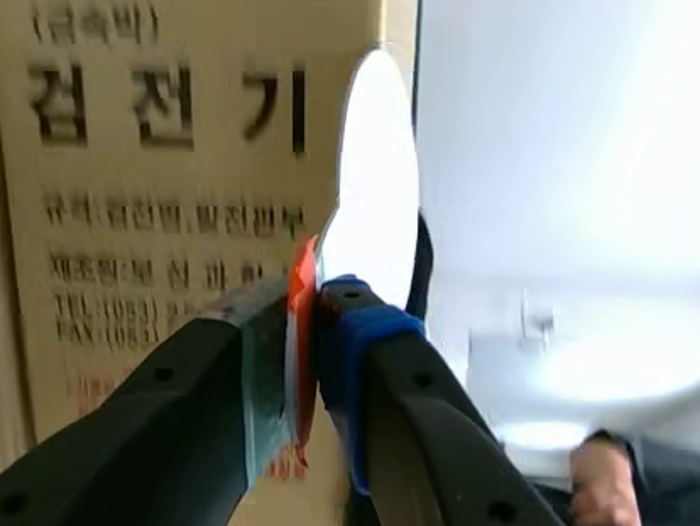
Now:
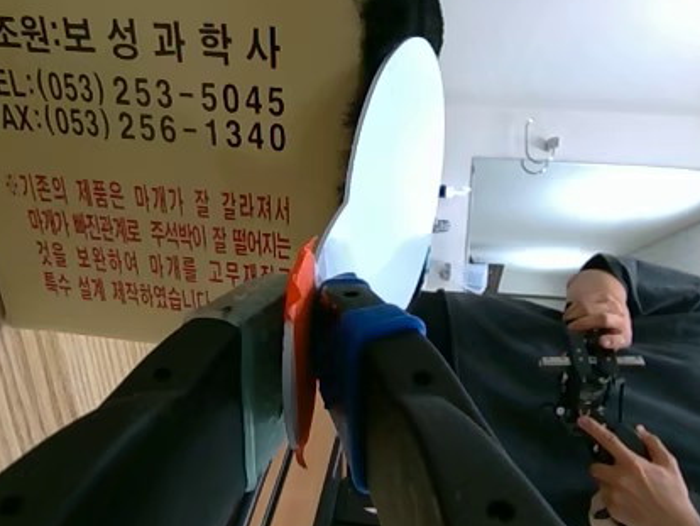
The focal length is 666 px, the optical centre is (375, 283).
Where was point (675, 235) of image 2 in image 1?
[674, 417]
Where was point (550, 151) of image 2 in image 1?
[545, 332]
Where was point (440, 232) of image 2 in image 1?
hidden
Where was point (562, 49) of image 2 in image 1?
[552, 236]
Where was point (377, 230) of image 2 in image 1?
hidden
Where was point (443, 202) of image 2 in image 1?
hidden
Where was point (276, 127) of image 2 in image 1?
hidden
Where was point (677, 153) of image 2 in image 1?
[669, 333]
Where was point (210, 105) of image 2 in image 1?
hidden
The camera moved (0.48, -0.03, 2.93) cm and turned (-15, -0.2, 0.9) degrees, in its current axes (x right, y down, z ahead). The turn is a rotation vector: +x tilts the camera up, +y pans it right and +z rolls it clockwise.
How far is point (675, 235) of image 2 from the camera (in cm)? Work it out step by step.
Same point in image 1: (674, 417)
Lens distortion: small
With the camera's turn undone = (674, 417) rotated by (15, 0.2, -0.9) degrees = (672, 236)
Parallax in x = 672 - 675 = -3 px, too small to triangulate
Estimated depth ≈ 276.0 cm
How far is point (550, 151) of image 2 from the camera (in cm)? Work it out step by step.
Same point in image 1: (545, 332)
Lens distortion: small
With the camera's turn undone = (545, 332) rotated by (15, 0.2, -0.9) degrees = (550, 153)
Parallax in y = 153 - 151 = 2 px, too small to triangulate
Estimated depth ≈ 265.1 cm
